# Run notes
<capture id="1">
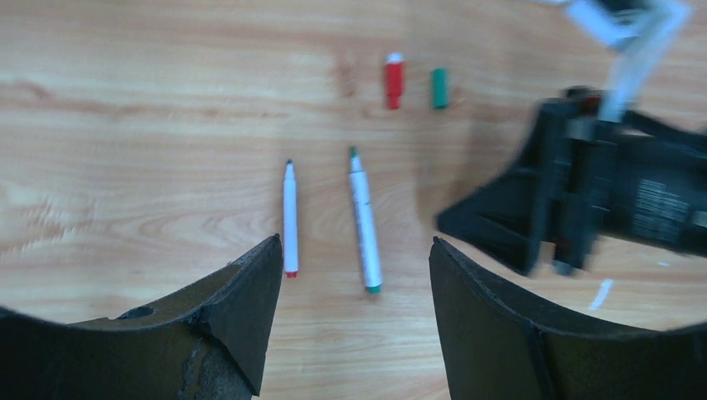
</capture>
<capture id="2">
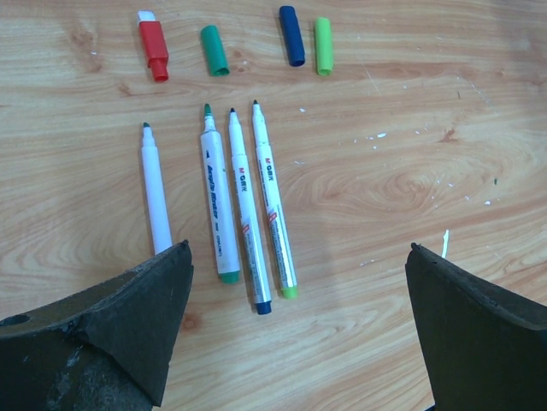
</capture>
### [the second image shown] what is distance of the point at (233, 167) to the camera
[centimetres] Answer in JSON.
{"result_cm": 23.8}

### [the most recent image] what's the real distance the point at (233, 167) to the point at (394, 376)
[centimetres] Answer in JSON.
{"result_cm": 18.8}

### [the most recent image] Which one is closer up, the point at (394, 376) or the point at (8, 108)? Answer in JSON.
{"result": "point at (8, 108)"}

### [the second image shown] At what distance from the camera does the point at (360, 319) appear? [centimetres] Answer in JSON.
{"result_cm": 25.8}

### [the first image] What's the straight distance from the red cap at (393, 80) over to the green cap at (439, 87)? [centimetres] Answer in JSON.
{"result_cm": 3.8}

